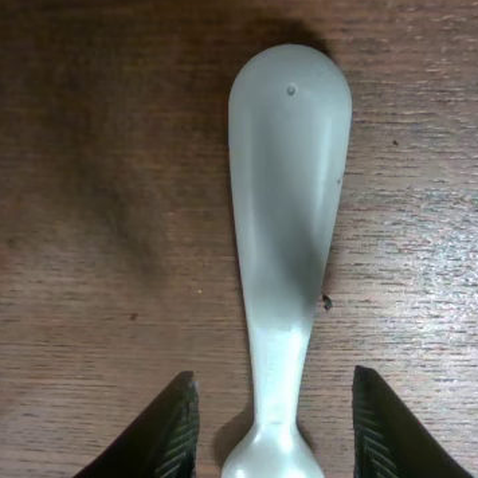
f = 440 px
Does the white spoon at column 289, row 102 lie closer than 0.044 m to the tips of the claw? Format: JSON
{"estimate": false}

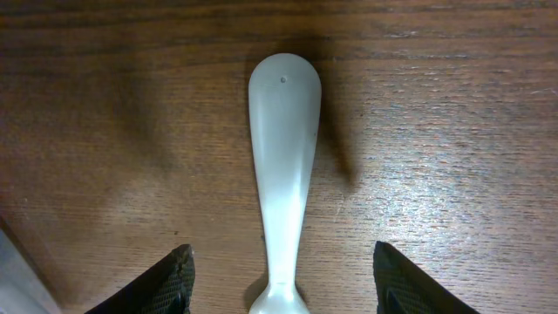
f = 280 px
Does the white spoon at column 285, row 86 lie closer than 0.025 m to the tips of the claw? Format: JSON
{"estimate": false}

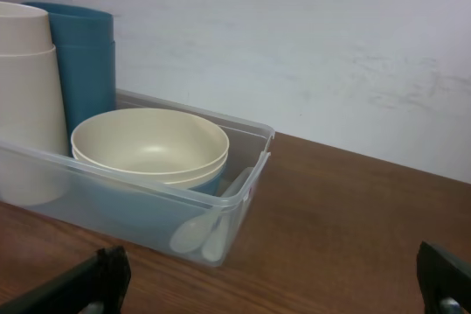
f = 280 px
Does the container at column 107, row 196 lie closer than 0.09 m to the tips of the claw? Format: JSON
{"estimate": false}

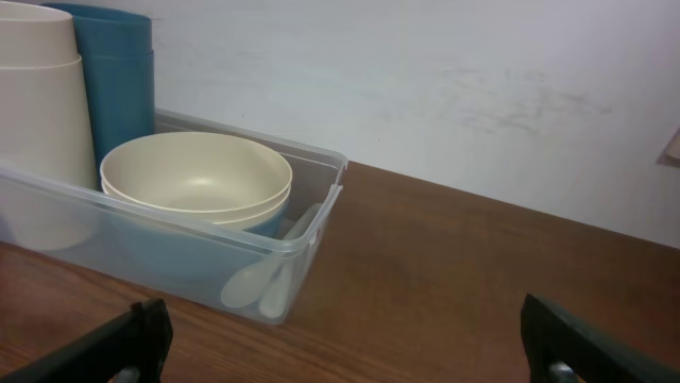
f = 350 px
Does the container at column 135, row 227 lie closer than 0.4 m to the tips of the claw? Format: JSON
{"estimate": true}

